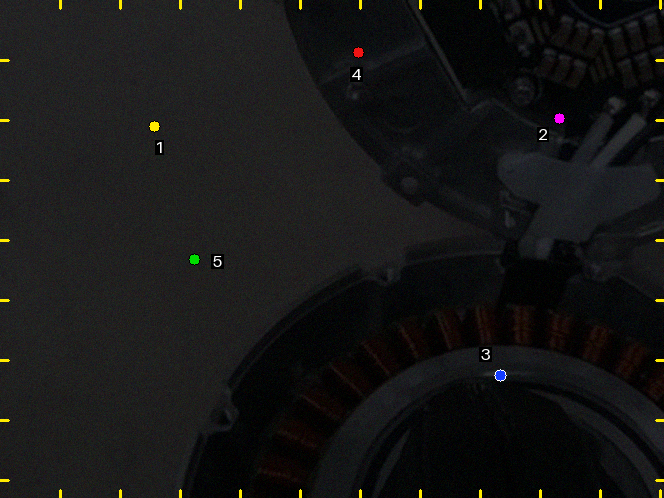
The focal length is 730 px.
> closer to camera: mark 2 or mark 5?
Should be mark 2.
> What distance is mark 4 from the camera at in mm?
I'd estimate 103 millimeters.
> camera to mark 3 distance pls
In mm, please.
110 millimeters, roughly.
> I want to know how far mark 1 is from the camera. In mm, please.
I'd say 179 millimeters.
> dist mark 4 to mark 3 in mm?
About 52 millimeters apart.
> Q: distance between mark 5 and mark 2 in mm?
The distance is about 80 millimeters.
